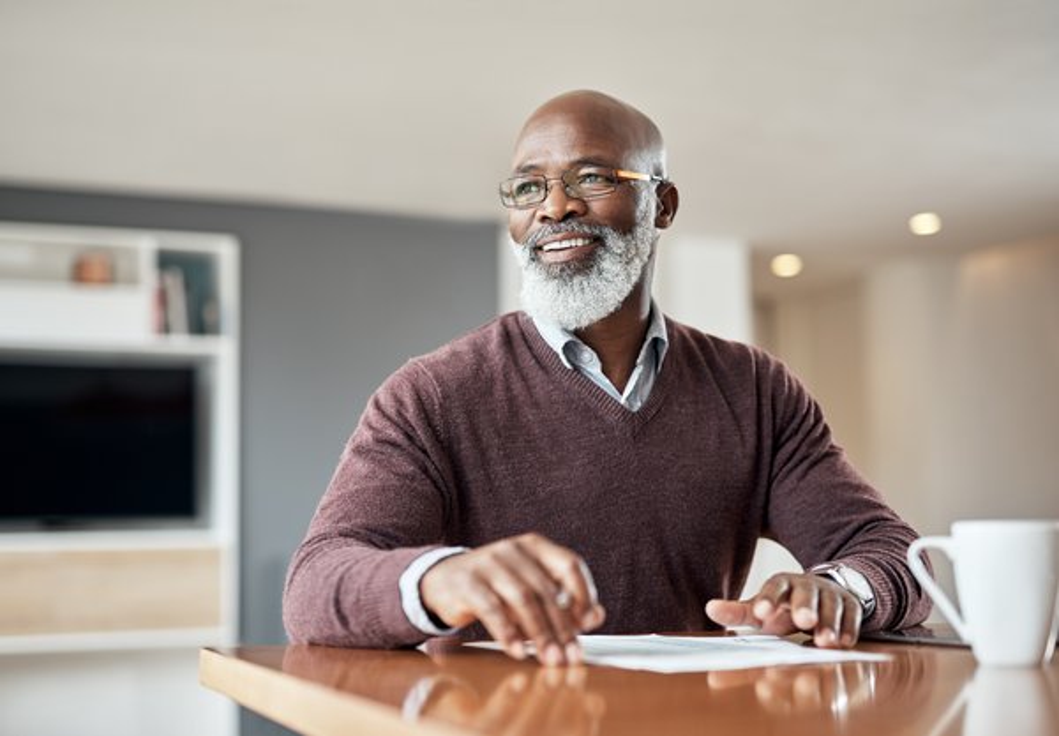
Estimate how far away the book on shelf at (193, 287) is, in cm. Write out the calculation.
Endpoints: (190, 251), (190, 334)
Real span ≈ 33.6 cm
Span in pixels = 334 − 251 = 83 px
Focal length ≈ 1360 px
Distance = focal length × real span ÷ span in pixels = 1360 × 33.6 ÷ 83 = 550.6 cm
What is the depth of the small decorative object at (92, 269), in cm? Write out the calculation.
Endpoints: (71, 268), (114, 268)
Real span ≈ 16.9 cm
Span in pixels = 114 − 71 = 43 px
Distance = focal length × real span ÷ span in pixels = 1360 × 16.9 ÷ 43 = 534.5 cm
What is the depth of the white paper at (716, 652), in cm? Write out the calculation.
Endpoints: (583, 660), (889, 655)
Real span ≈ 23.9 cm
Span in pixels = √((889 − 583)² + (660 − 655)²) = 306 px
Distance = focal length × real span ÷ span in pixels = 1360 × 23.9 ÷ 306 = 106.2 cm
